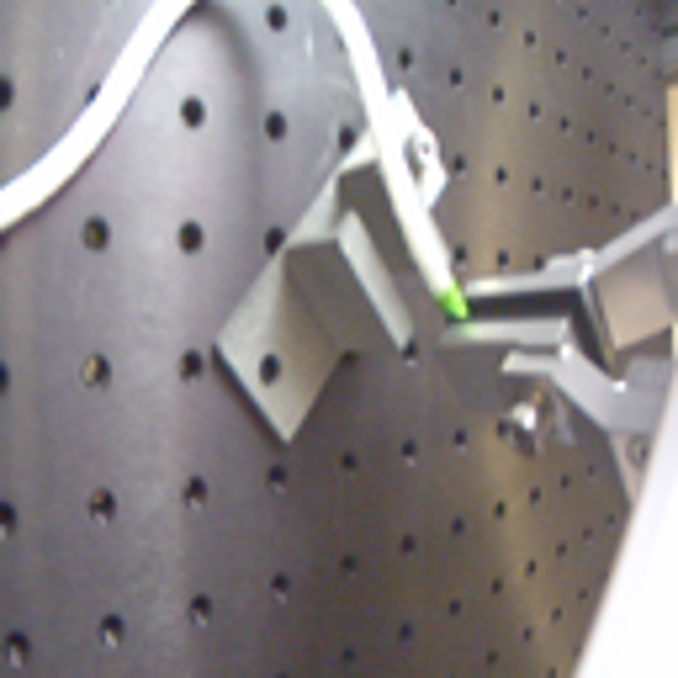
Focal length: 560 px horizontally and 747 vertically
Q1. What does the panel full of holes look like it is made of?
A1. It looks like it is made of metal.

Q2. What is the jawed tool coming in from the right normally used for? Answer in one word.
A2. Gripping

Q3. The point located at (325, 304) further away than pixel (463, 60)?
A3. No

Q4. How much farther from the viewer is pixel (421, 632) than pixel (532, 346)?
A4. My estimate is 80 millimeters.

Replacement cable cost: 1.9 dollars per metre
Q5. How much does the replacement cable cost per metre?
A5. The replacement cable costs 1.9 dollars per metre.

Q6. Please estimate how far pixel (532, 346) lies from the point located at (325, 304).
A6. About 61 millimeters, straight-line.

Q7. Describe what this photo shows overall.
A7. A grey bracket-like piece is mounted on a dark panel covered in rows of holes. A white cable with a bright green tip runs down past it, and a metal gripper reaches in from the right. The picture is quite blurry.

